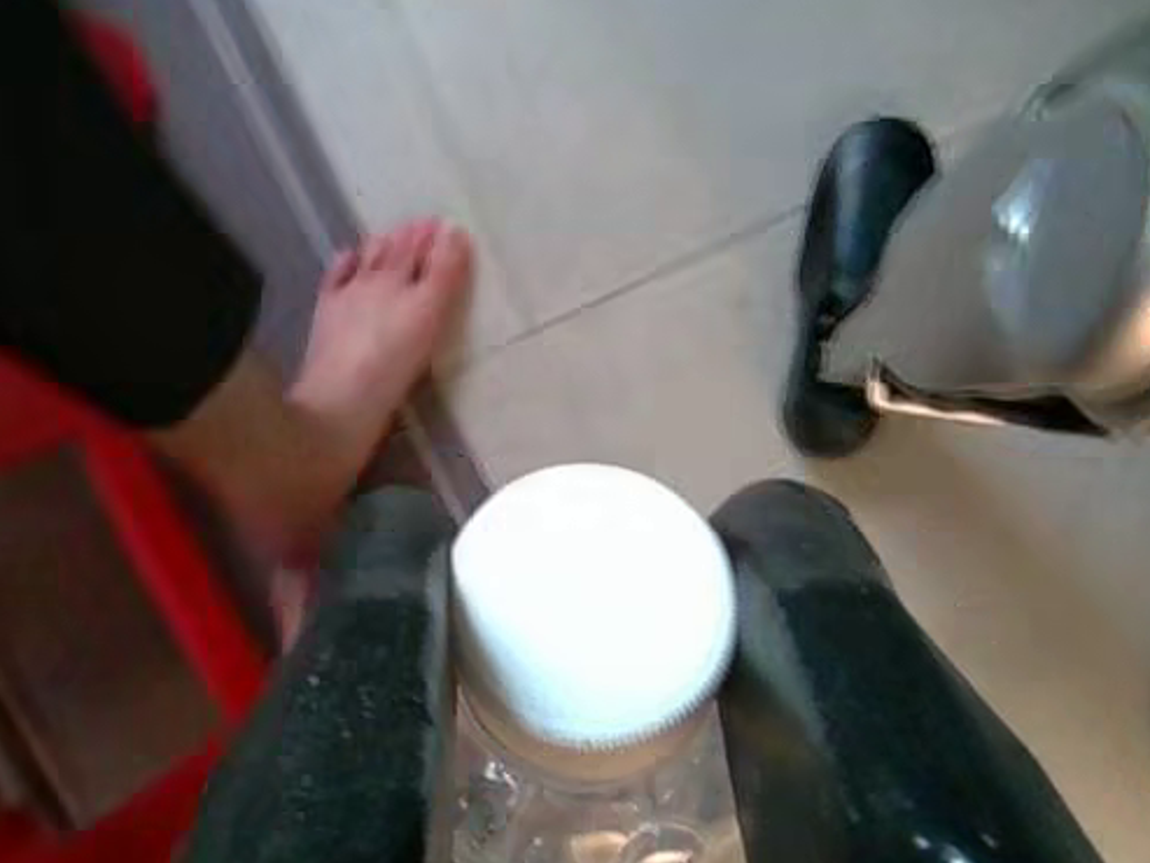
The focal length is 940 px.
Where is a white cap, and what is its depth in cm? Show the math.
Pixel: (591, 577)
Opposite edges: (593, 465), (593, 747)
Size in pixels = 747 - 465 = 282 px
Physical size ≈ 2.7 cm
Distance = focal length · physical size / size in pixels = 940 · 2.7 / 282 = 9.0 cm
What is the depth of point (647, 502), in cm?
8.9
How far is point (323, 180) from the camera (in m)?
0.672
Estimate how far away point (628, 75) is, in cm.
60.8
